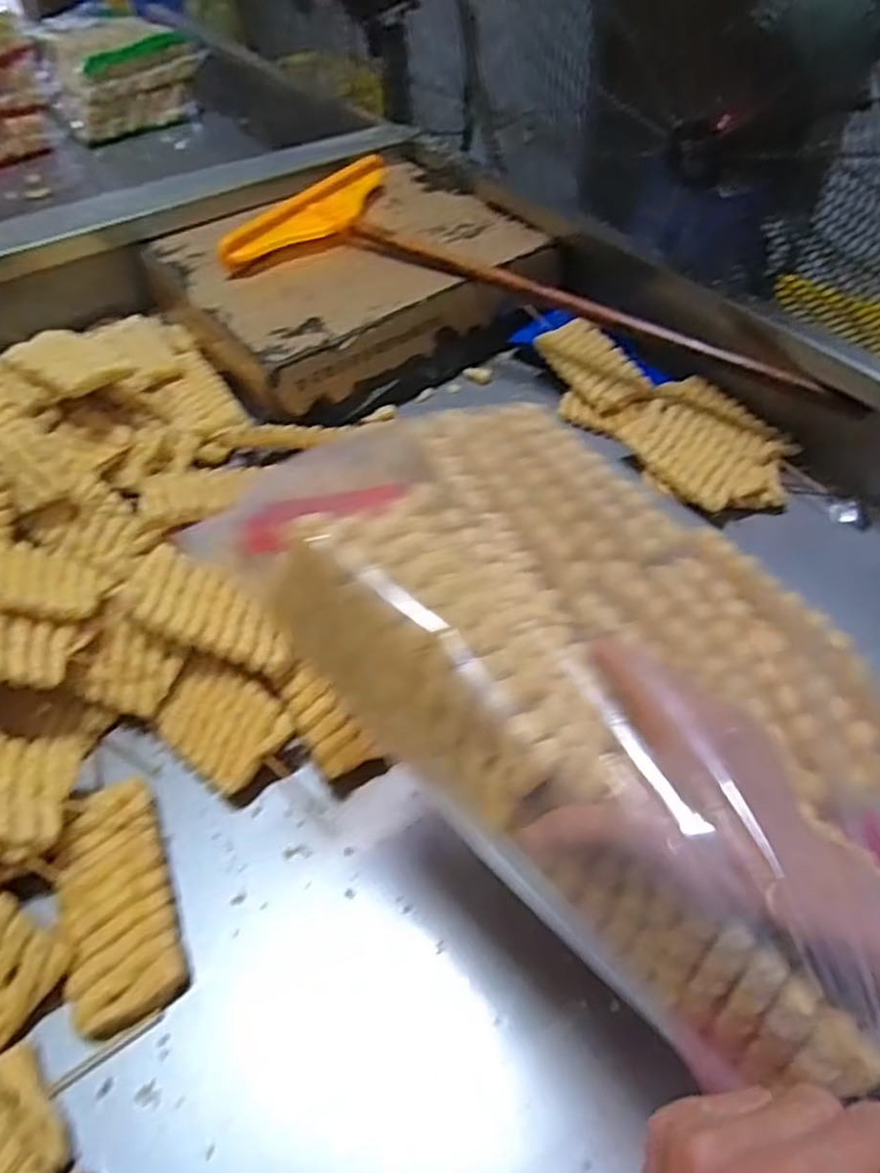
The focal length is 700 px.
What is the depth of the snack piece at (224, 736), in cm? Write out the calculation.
Opposite edges: (176, 680), (270, 762)
True size ~ 9.9 cm
Apparent size = sqrt((270 - 176)**2 + (762 - 680)**2) = 125 px
Depth = focal length * true size / apparent size = 700 * 9.9 / 125 = 55.4 cm
